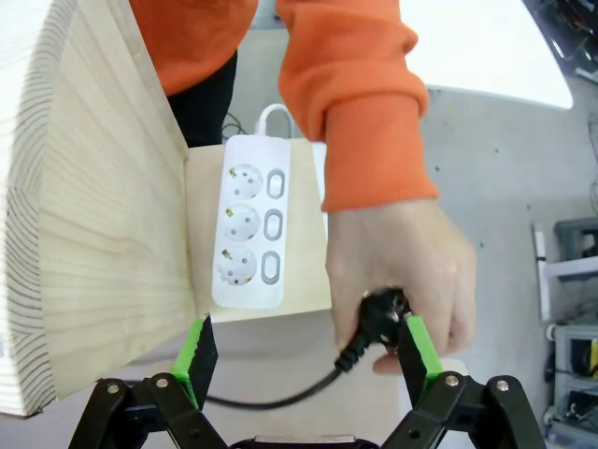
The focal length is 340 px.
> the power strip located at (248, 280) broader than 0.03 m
Yes.
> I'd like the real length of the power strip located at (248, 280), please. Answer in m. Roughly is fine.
I'd say 0.18 m.
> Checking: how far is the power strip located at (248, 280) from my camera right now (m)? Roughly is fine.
Estimated at 0.31 m.
